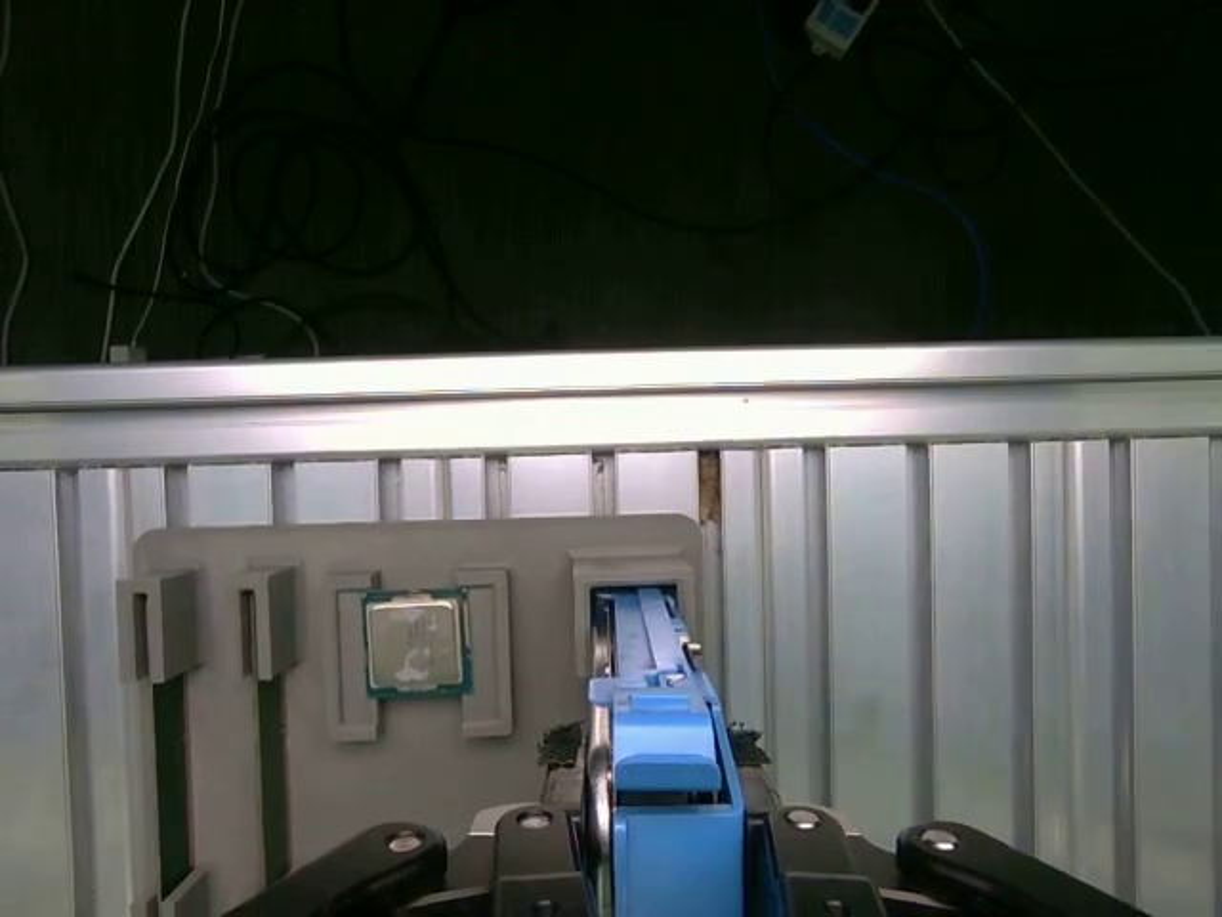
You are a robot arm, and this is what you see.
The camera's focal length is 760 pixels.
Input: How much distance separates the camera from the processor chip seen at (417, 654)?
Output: 26 centimetres.
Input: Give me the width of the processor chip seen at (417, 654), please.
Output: It measures about 3 centimetres.
